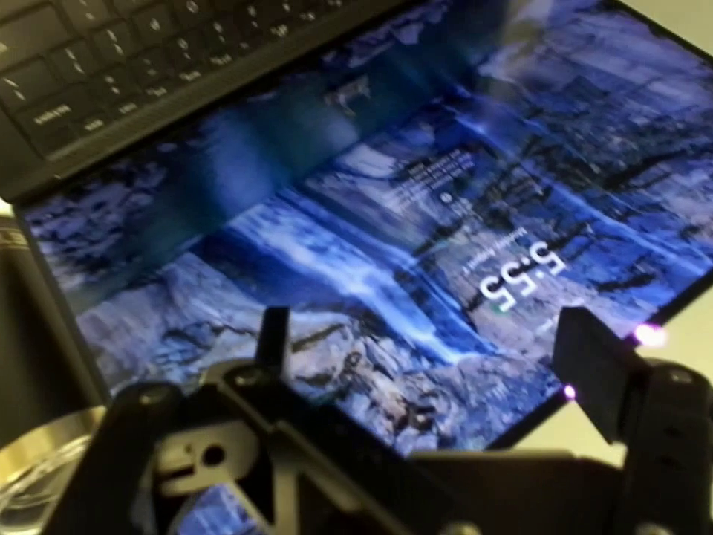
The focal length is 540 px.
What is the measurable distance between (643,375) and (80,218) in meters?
0.25

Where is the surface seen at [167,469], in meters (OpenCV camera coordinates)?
(-0.036, 0.039, 0.103)

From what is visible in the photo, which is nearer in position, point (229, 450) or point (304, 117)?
point (229, 450)

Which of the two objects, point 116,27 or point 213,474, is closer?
point 213,474

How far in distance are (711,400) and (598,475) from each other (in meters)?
0.04

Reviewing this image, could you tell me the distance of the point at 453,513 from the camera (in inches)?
2.91

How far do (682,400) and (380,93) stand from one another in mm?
249

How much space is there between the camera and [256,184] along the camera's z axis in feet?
0.94

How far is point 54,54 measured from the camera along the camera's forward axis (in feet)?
0.73

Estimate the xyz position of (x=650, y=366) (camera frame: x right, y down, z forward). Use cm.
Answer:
(6.7, 2.3, 12.9)

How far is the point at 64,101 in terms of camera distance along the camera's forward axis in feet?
0.78

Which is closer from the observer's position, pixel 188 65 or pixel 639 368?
pixel 639 368

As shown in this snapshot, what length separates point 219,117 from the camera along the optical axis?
296 mm

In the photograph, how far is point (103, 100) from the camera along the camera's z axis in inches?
9.85

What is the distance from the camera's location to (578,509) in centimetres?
8.6

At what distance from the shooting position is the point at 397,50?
0.34m

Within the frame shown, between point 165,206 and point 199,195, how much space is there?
0.02 metres
